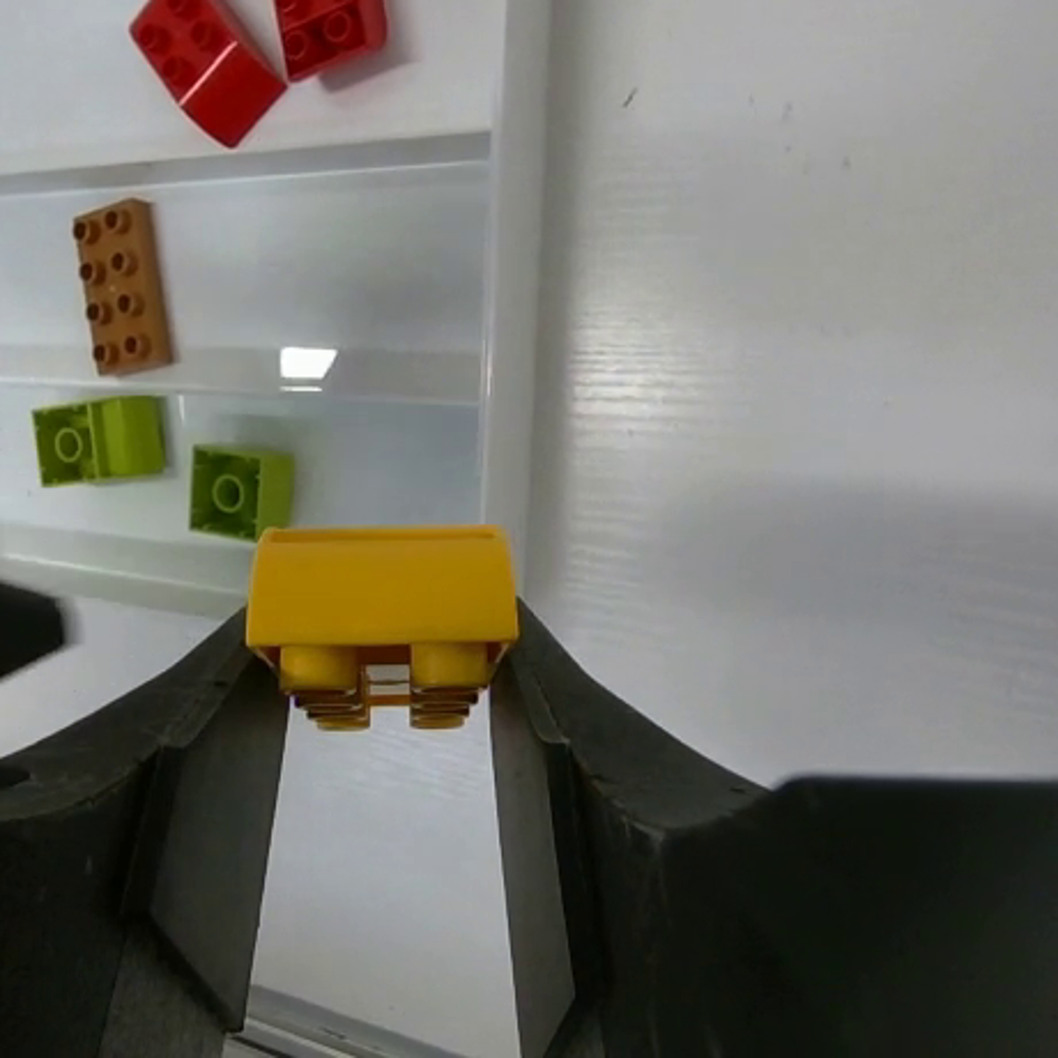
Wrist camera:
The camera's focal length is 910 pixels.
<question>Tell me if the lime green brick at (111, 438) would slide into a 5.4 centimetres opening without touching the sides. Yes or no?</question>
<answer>Yes.</answer>
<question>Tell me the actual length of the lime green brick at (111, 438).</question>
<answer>~5.2 centimetres.</answer>
